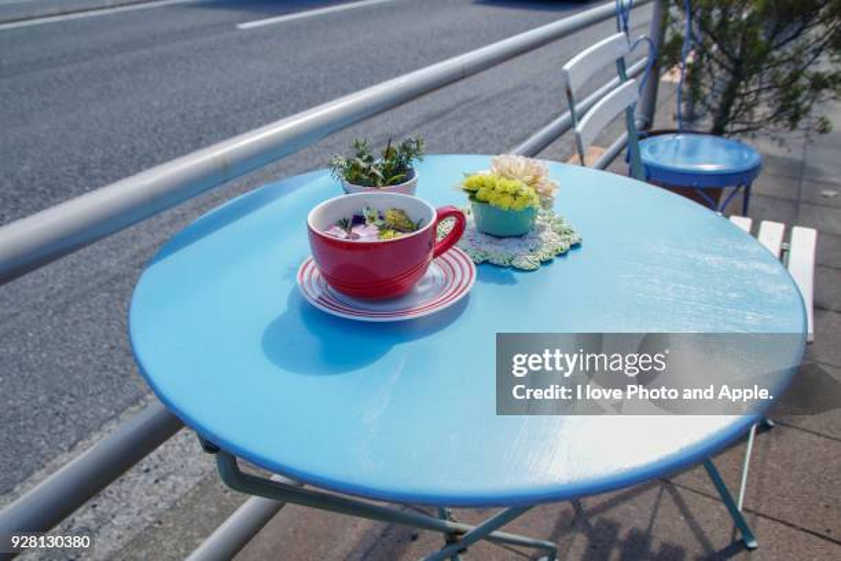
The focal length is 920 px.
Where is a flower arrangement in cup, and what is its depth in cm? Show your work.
Position in the image: (374, 226)
Opposite edges: (324, 231), (422, 222)
Size in the image = √((422 − 324)² + (231 − 222)²) = 98 px
True size ≈ 8.8 cm
Depth = focal length × true size ÷ size in the image = 920 × 8.8 ÷ 98 = 82.6 cm
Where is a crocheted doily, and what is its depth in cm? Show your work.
Position in the image: (518, 246)
Opposite edges: (439, 235), (580, 239)
Size in the image = √((580 − 439)² + (239 − 235)²) = 141 px
True size ≈ 14.1 cm
Depth = focal length × true size ÷ size in the image = 920 × 14.1 ÷ 141 = 92.0 cm
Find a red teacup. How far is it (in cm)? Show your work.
Position in the image: (381, 253)
Opposite edges: (312, 253), (463, 231)
Size in the image = √((463 − 312)² + (253 − 231)²) = 153 px
True size ≈ 13.1 cm
Depth = focal length × true size ÷ size in the image = 920 × 13.1 ÷ 153 = 78.8 cm
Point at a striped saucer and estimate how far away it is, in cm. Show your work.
Position in the image: (401, 308)
Opposite edges: (307, 300), (474, 281)
Size in the image = √((474 − 307)² + (300 − 281)²) = 168 px
True size ≈ 15.2 cm
Depth = focal length × true size ÷ size in the image = 920 × 15.2 ÷ 168 = 83.2 cm
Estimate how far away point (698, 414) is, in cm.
71.6
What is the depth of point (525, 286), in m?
0.860
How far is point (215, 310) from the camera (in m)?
0.824
